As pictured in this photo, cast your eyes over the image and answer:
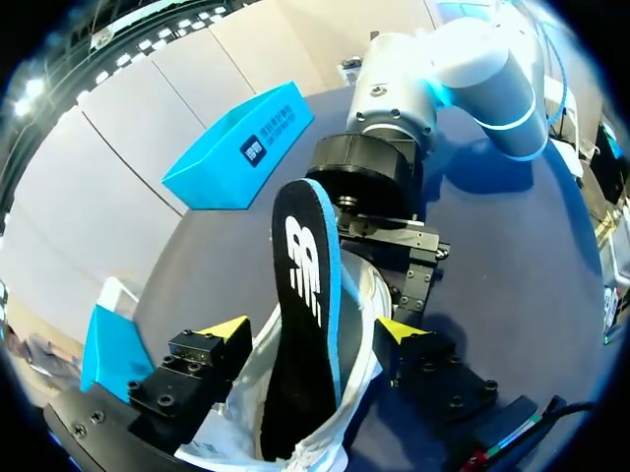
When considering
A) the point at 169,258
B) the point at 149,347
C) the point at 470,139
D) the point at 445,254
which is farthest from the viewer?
the point at 169,258

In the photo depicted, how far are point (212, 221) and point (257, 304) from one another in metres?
0.282

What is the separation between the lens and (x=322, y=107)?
586 mm

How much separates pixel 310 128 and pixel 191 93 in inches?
67.97

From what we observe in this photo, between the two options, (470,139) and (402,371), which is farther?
(470,139)

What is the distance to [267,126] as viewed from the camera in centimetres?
41.1

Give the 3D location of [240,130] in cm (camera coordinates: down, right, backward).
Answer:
(-22.1, -14.6, -35.7)

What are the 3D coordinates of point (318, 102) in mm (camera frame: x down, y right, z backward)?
(-498, 18, -632)

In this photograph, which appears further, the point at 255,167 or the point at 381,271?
the point at 255,167

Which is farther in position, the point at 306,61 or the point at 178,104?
the point at 306,61

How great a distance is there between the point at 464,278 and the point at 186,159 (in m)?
0.706

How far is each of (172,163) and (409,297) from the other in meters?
1.836

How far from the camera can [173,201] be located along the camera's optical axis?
1.395 m

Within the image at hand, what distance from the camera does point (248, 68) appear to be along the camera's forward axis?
1631mm

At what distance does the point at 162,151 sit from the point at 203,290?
1569 millimetres

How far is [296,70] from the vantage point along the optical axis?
5.924 feet

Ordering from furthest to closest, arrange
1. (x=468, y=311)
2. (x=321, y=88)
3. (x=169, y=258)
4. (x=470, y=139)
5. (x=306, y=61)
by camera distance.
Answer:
(x=321, y=88), (x=306, y=61), (x=169, y=258), (x=470, y=139), (x=468, y=311)

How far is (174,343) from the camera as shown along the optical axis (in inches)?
2.62

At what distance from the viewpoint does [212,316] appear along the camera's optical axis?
291 mm

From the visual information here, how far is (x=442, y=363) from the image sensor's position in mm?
55

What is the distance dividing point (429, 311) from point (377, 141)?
16.3 centimetres

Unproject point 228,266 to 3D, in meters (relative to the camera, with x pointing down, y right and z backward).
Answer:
(0.045, -0.145, -0.336)

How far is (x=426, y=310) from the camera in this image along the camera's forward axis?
17.6 cm
